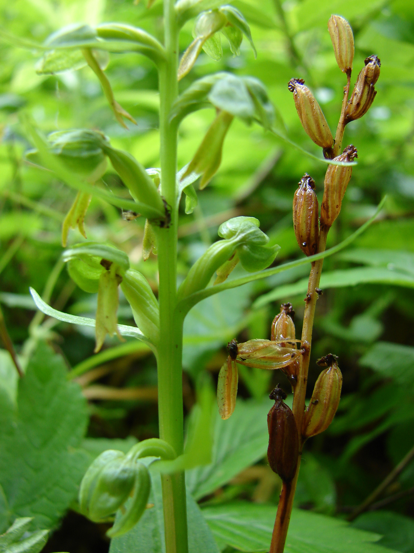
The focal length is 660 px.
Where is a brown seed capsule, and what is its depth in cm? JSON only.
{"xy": [283, 438], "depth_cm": 7.2}
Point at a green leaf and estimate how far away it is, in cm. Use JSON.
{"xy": [84, 320], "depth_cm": 7.9}
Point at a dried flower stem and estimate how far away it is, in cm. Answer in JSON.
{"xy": [305, 361], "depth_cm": 7.6}
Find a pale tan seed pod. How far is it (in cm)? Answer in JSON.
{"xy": [323, 397], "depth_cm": 7.4}
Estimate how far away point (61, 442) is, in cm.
10.1
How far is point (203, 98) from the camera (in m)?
0.071
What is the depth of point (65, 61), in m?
0.075
